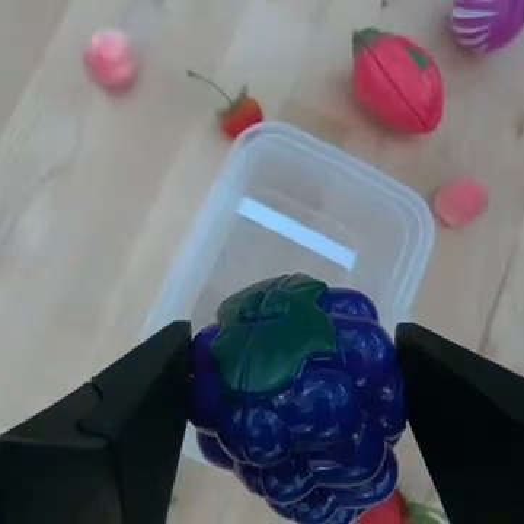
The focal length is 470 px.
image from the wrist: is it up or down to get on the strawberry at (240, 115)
up
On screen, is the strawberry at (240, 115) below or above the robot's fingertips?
above
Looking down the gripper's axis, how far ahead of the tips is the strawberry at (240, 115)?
20.0 centimeters
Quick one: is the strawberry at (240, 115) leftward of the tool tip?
yes
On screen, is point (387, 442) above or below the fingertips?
below
